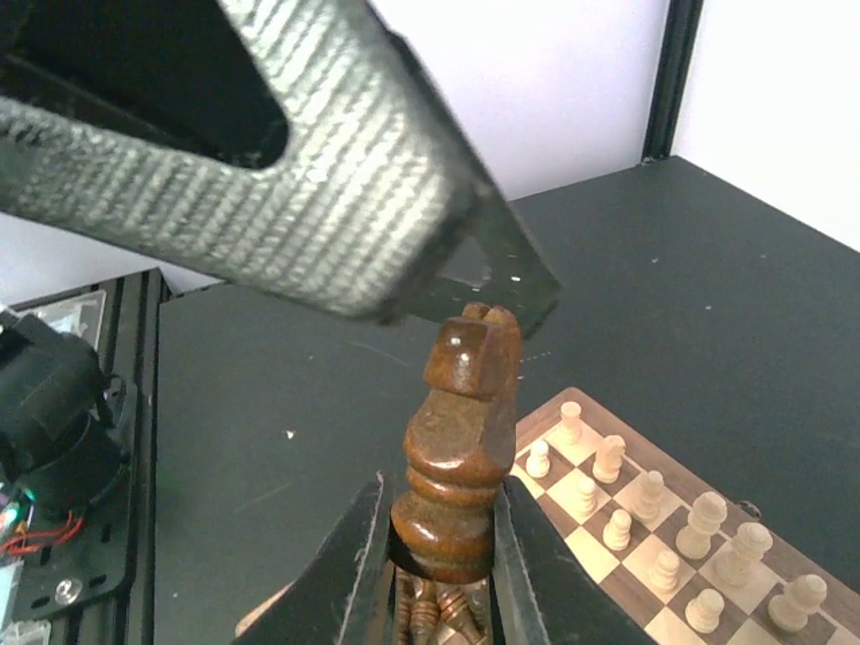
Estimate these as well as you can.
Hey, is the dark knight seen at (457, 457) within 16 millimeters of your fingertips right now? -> No.
